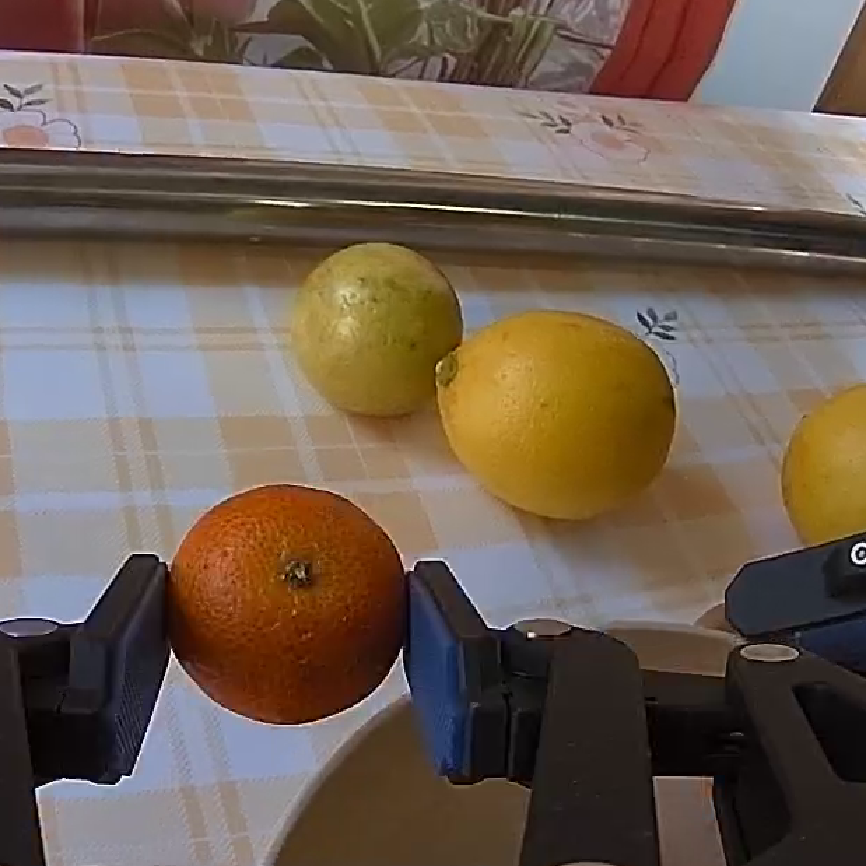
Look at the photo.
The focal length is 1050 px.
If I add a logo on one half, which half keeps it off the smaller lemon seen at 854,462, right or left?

left

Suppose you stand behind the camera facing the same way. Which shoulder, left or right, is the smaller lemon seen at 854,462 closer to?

right

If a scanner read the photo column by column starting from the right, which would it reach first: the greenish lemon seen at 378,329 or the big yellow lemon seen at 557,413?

the big yellow lemon

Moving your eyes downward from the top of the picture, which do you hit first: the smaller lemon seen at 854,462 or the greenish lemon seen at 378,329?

the greenish lemon

